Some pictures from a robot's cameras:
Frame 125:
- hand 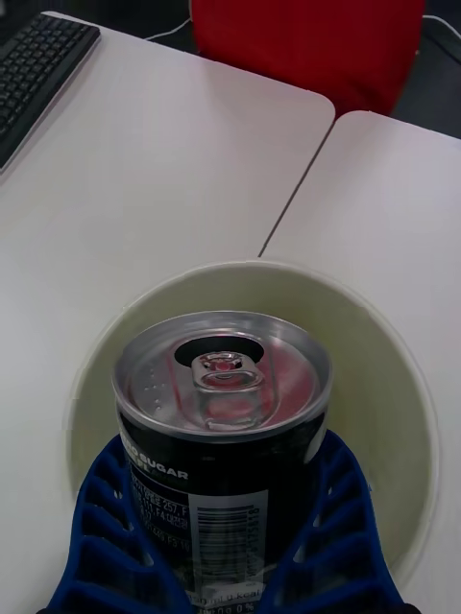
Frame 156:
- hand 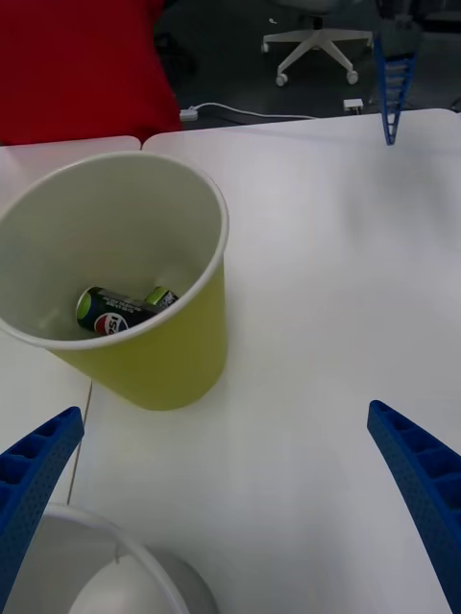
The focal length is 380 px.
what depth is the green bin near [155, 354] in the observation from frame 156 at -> 0.291 m.
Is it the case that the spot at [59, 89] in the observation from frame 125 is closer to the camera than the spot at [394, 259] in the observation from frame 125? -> No
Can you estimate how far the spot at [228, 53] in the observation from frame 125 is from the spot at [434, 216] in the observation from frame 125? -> Around 0.407 m.
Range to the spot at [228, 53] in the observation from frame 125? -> Estimated at 0.594 m.
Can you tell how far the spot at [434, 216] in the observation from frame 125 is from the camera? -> Maybe 0.485 m.
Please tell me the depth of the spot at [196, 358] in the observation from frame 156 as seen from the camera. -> Around 0.354 m.
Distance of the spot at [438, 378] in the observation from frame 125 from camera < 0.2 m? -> No
